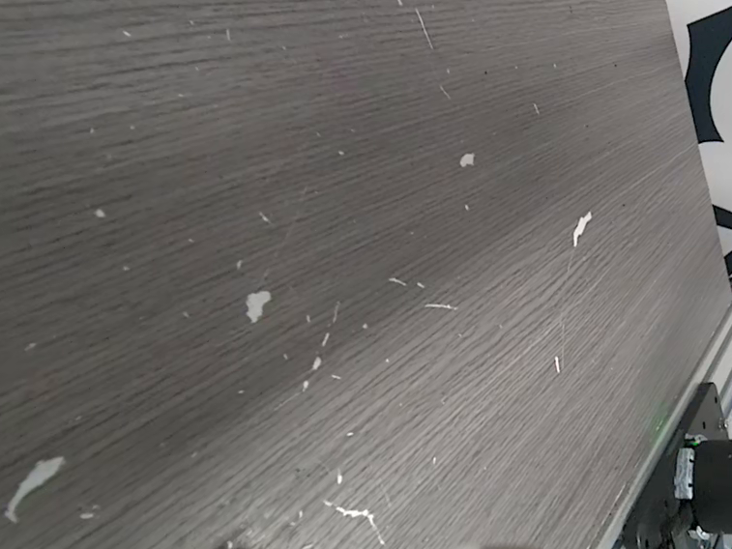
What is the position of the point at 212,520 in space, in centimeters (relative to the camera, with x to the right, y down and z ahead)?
(-4.2, 6.8, 19.9)

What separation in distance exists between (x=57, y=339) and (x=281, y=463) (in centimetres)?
7.2

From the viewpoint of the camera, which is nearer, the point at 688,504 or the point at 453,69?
the point at 453,69

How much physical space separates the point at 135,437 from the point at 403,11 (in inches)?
7.87

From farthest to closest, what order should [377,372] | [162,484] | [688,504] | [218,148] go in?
[688,504]
[377,372]
[218,148]
[162,484]

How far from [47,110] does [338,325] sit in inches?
4.02

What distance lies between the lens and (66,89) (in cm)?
19.6

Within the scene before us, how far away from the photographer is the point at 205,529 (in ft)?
0.649

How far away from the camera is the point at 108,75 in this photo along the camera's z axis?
0.204 metres

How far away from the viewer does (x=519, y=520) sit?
0.976 feet

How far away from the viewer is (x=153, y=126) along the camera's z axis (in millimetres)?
211

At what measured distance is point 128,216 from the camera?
0.656 ft

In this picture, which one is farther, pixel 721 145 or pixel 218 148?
pixel 721 145

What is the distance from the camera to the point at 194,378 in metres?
0.204

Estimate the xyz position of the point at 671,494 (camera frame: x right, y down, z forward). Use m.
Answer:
(0.205, 0.138, 0.394)

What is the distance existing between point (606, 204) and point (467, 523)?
9.36 inches

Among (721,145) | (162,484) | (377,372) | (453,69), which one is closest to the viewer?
(162,484)

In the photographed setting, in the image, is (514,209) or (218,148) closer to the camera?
(218,148)

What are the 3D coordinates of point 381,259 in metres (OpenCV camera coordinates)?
(0.009, -0.005, 0.264)

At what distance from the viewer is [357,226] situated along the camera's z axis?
10.17 inches

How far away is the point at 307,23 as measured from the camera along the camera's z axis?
0.259 meters

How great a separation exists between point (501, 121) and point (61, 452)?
9.78 inches

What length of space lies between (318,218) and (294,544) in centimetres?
10.5
